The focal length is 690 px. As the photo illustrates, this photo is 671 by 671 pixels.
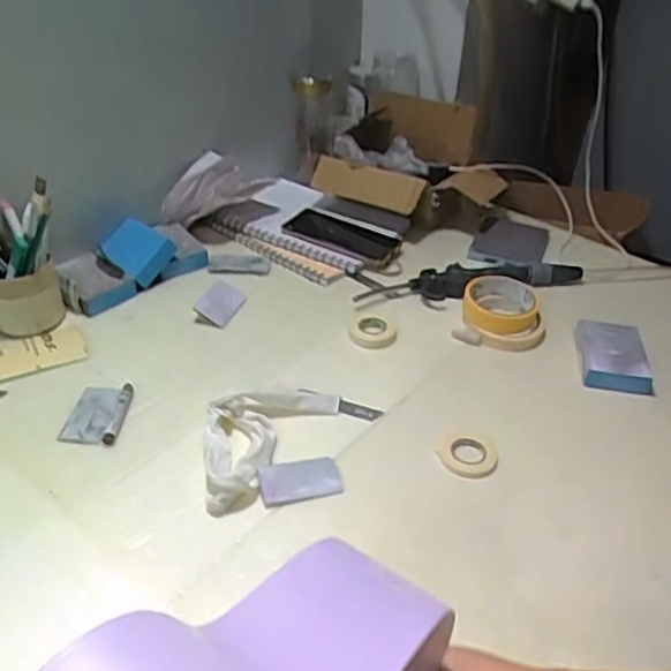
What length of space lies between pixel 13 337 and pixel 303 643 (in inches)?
25.31

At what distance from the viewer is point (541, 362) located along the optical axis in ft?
2.537

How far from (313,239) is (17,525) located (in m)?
0.519

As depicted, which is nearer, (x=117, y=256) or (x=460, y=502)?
(x=460, y=502)

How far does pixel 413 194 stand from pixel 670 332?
1.172 feet

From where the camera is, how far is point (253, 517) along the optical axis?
600mm

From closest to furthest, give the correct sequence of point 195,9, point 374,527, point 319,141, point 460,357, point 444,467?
point 374,527 < point 444,467 < point 460,357 < point 195,9 < point 319,141

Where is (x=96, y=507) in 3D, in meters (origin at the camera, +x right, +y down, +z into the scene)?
(-0.208, 0.150, 0.599)

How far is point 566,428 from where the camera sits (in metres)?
0.697

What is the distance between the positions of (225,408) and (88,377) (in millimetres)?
166

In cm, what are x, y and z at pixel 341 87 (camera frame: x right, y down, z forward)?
(1.0, -38.2, 105.6)

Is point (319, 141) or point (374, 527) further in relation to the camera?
point (319, 141)

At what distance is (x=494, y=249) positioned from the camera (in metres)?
0.897

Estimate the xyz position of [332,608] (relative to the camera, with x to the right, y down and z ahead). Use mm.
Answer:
(-1, 120, 302)

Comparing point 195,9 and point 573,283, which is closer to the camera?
point 573,283

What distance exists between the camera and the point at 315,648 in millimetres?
270

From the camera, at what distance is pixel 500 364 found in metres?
0.768

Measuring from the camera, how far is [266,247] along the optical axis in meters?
0.937

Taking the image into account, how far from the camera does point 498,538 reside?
58.6cm

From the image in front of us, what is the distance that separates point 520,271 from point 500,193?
0.396 feet

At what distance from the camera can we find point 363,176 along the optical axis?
939mm

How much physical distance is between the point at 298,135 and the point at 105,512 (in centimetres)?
66.6

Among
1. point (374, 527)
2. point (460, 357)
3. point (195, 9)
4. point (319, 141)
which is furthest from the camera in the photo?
point (319, 141)
